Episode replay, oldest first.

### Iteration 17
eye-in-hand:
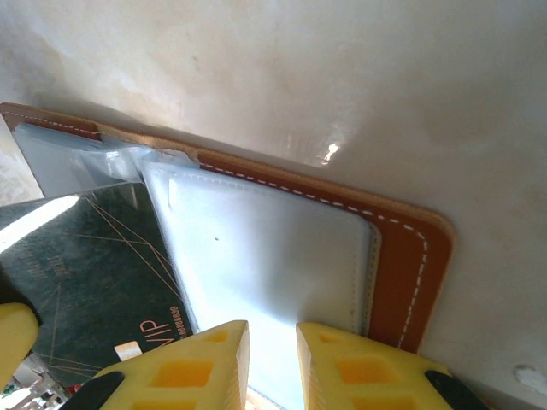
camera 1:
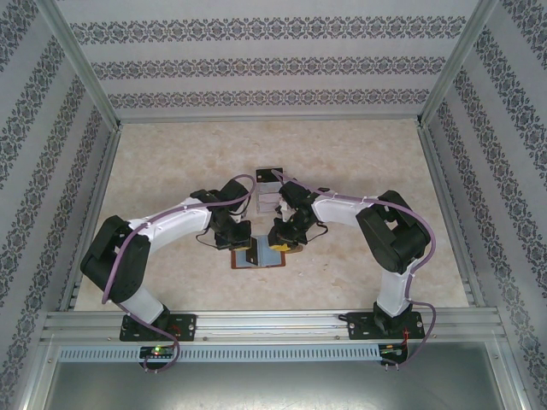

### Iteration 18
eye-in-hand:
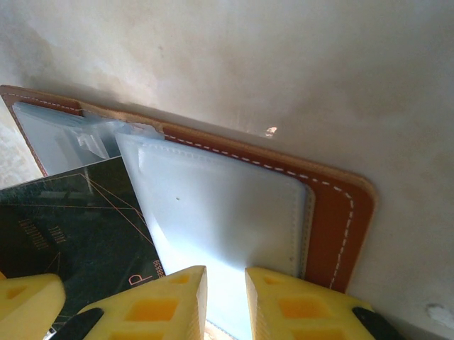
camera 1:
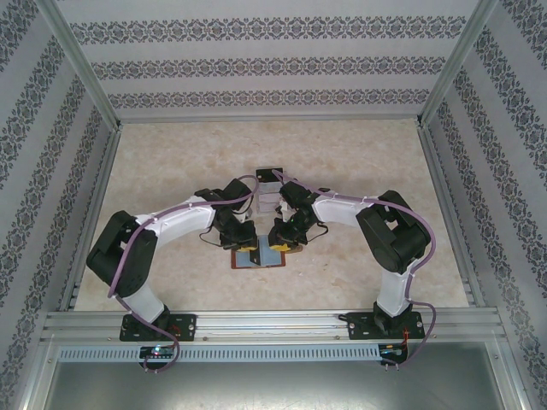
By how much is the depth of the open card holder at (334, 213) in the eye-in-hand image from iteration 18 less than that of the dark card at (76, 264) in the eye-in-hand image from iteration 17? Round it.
4cm

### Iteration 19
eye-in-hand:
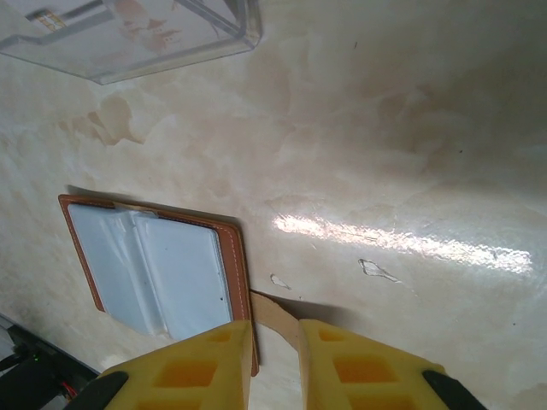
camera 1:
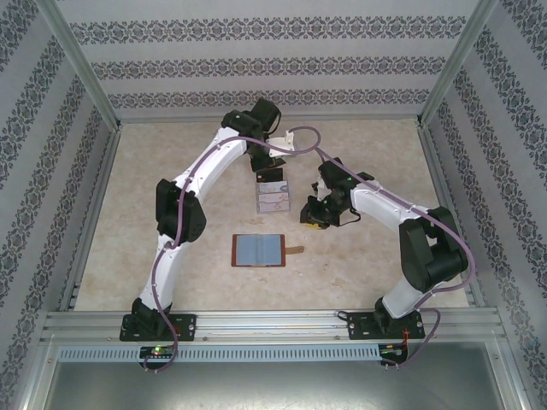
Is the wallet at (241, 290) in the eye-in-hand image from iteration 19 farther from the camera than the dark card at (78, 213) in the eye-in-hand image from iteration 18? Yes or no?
Yes
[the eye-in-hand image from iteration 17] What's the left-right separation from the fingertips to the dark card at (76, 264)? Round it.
6cm left
